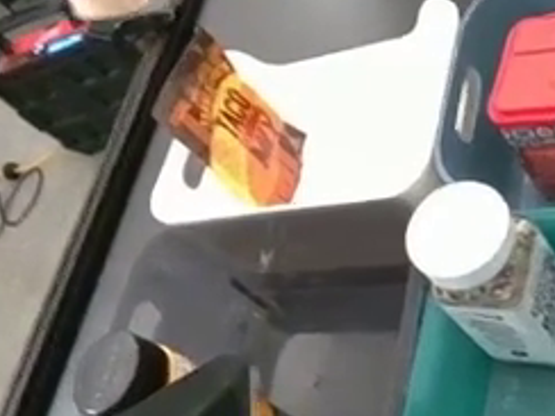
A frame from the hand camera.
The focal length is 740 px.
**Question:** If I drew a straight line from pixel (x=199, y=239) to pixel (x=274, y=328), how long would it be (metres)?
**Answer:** 0.075

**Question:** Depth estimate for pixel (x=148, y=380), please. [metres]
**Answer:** 0.364

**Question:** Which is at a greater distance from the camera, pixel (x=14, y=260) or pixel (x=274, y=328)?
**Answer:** pixel (x=14, y=260)

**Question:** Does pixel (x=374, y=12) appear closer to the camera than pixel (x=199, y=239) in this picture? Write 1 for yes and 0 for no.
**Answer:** 0

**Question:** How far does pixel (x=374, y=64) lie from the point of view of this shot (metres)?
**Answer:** 0.474

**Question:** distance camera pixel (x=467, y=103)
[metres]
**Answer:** 0.391

